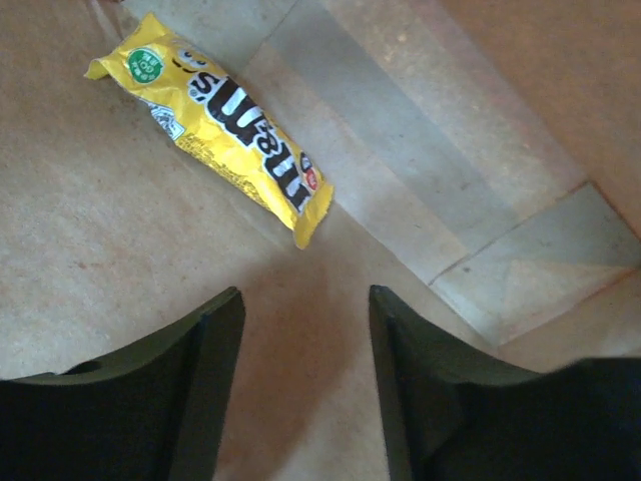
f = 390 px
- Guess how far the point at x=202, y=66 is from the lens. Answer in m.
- Maybe 0.188 meters.
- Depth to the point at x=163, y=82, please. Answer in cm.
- Roughly 17.7 centimeters.
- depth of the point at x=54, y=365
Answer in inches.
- Roughly 5.7 inches.
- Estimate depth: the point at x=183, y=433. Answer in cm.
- Looks like 8.6 centimeters.
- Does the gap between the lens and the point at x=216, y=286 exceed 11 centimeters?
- Yep
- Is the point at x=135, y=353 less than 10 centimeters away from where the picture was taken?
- Yep
